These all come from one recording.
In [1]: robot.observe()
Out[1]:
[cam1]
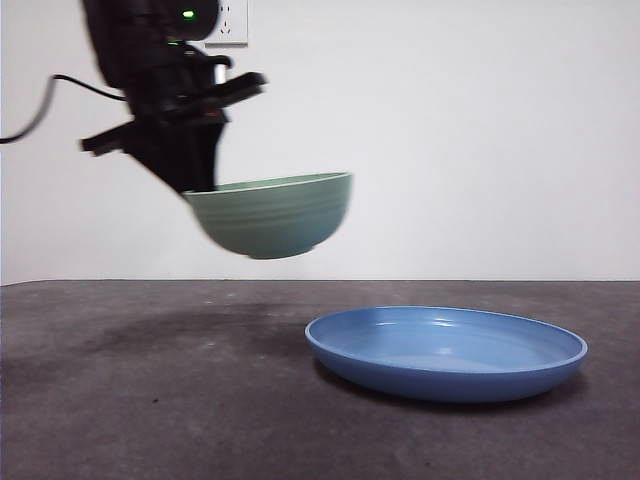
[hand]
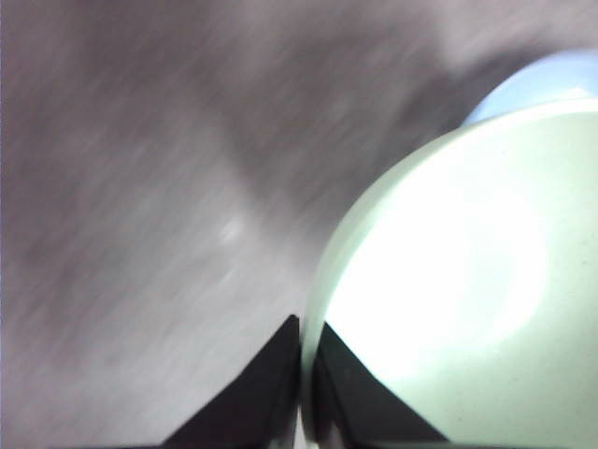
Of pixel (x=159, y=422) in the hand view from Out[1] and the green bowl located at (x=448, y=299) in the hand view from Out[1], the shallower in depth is the green bowl located at (x=448, y=299) in the hand view from Out[1].
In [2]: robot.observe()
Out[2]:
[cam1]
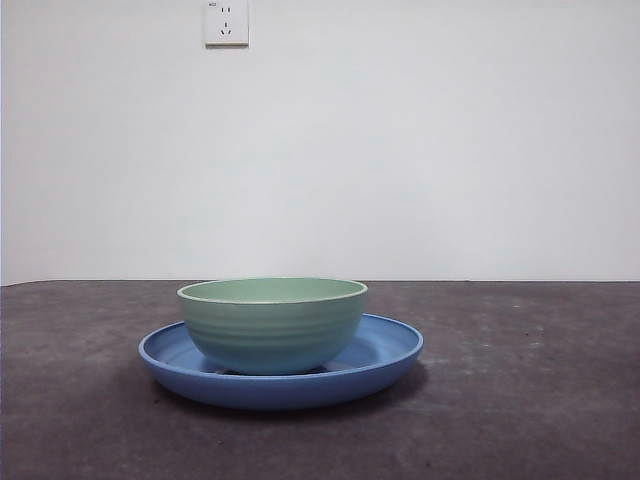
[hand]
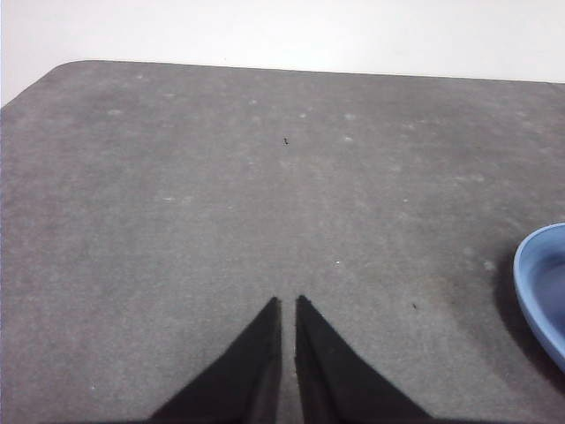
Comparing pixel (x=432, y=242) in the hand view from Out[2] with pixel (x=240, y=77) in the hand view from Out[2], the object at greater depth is pixel (x=240, y=77) in the hand view from Out[2].
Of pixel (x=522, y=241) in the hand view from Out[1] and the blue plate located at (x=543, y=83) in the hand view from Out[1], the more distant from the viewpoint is the blue plate located at (x=543, y=83) in the hand view from Out[1].
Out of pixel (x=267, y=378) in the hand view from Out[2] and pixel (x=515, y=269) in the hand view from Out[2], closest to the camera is pixel (x=267, y=378) in the hand view from Out[2].
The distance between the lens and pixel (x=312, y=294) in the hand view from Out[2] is twenty-eight centimetres.
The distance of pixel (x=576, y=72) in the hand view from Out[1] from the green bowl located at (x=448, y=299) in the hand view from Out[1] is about twenty centimetres.
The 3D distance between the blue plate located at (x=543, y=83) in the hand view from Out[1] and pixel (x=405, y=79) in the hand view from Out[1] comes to nine centimetres.
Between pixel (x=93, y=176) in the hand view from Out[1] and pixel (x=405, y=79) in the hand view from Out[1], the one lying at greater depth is pixel (x=405, y=79) in the hand view from Out[1].
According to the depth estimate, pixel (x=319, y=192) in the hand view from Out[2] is thirty-nine centimetres from the camera.
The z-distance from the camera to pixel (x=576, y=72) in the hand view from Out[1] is twenty-six centimetres.
